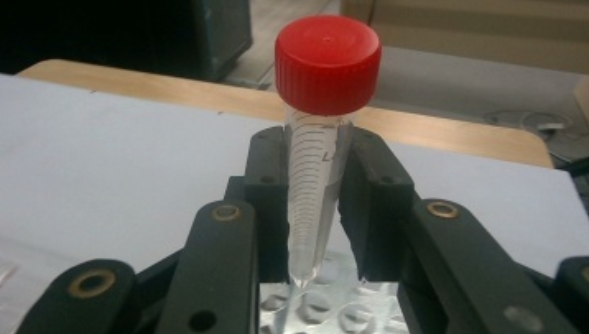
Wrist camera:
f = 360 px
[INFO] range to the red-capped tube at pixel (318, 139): 0.073 m
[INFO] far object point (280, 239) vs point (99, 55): point (99, 55)
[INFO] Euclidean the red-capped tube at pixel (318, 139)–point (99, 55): 1.496 m
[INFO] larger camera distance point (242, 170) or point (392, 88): point (392, 88)
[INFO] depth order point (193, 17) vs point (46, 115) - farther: point (193, 17)
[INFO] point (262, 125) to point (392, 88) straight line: 1.639 m
